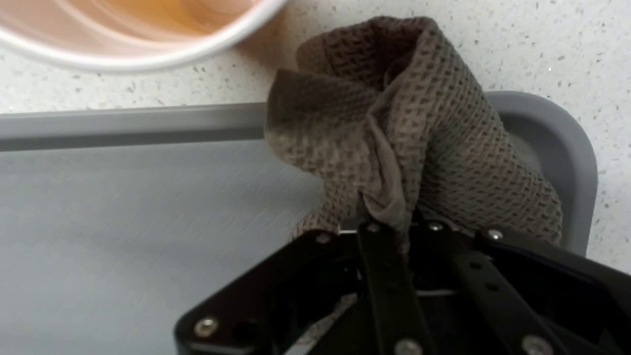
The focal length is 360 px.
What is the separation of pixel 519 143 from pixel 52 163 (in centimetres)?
25.0

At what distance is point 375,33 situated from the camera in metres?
0.147

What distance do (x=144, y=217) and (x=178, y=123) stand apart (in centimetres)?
6.2

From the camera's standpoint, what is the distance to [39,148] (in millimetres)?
185

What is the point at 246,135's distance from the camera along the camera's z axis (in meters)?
0.186

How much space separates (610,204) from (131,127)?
0.268 m

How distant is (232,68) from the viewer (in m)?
0.183

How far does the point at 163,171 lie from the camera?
193mm

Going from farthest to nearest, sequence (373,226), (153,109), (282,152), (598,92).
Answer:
(598,92) → (153,109) → (282,152) → (373,226)

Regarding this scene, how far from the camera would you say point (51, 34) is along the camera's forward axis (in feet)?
0.243

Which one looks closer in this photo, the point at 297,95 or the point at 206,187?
the point at 297,95

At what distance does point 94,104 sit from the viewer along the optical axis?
185 mm

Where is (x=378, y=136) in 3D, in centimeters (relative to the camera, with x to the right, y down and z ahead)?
(2.2, -1.3, 13.1)

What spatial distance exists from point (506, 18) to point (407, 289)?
6.33 inches

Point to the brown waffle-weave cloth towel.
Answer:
(429,143)

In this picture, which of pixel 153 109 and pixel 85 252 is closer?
pixel 153 109

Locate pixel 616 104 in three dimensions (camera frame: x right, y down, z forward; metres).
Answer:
(0.163, -0.038, 0.197)

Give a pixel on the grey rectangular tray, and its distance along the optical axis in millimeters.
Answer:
(148, 222), 200 millimeters

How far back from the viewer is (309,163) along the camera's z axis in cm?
13.9
